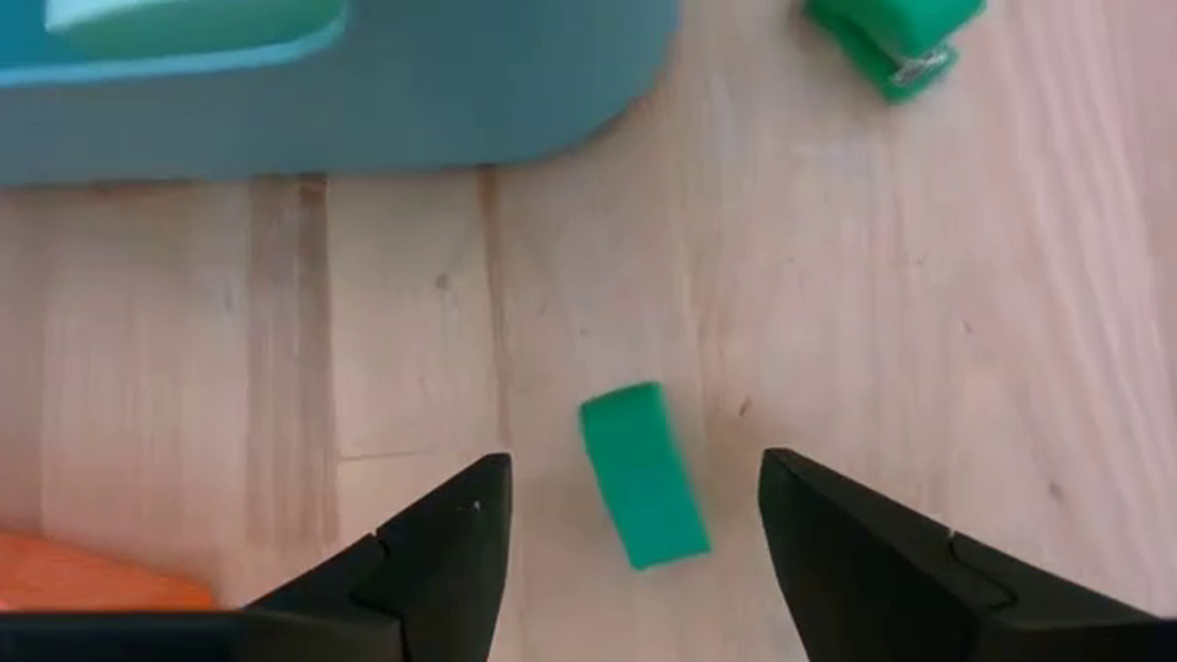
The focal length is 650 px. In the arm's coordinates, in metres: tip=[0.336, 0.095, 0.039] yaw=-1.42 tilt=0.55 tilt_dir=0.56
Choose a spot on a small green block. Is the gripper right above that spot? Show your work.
Small green block: at (644, 478)
Spot straight below the gripper: (651, 472)
Gap right in the image ≈ -0.001 m
Gap up in the image ≈ -0.001 m
Image right, in the arm's axes = (cos(yaw), sin(yaw)) = (cos(-1.42), sin(-1.42)) = (0.150, -0.989)
Image up, in the arm's axes = (-sin(yaw), cos(yaw)) = (0.989, 0.150)
Move = gap right · image right + gap up · image up = -0.001 · (0.150, -0.989) + (-0.001) · (0.989, 0.150) = (-0.001, 0.001) m
Target = tip + move = (0.336, 0.095) + (-0.001, 0.001) = (0.335, 0.096) m
Distance to move = √((-0.001)² + 0.001²) = 0.001 m
Lined up (within 0.02 m)? 0.001 < 0.02, so yes
